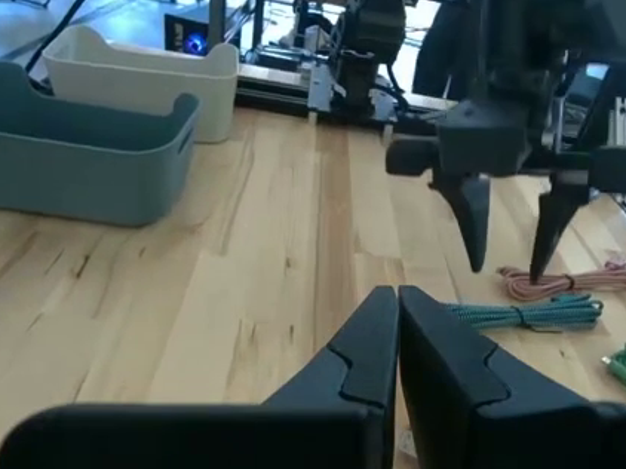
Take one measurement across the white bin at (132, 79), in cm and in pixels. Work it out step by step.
True span ≈ 18.1 cm
Edge pixels: (47, 72), (232, 95)
Span in pixels = sqrt((232 - 47)^2 + (95 - 72)^2) = 186 px
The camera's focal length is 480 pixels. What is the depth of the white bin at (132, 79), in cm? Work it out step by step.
Distance from the camera = focal length * true span / span in pixels = 480 * 18.1 / 186 = 46.7 cm
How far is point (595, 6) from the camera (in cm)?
24.1
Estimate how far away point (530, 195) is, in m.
0.615
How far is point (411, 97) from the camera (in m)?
0.753
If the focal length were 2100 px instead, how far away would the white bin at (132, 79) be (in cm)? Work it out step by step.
Distance from the camera = focal length * true span / span in pixels = 2100 * 18.1 / 186 = 204.4 cm
